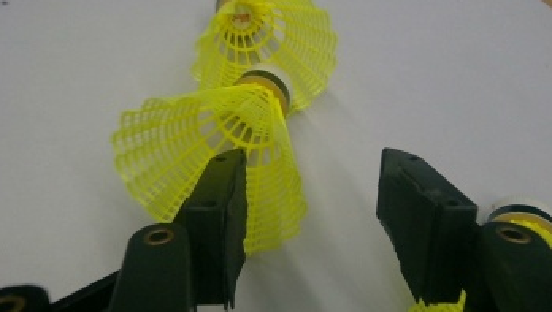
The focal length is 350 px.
### Depth order question: does the surface at (327, 168) come after the surface at (551, 252) going away from the camera? (Y/N)
Y

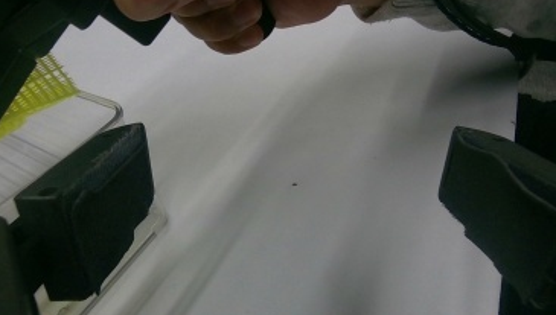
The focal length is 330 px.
### Depth order question: does the surface at (517, 87) come after the surface at (107, 35) going away from the camera? (Y/N)
N

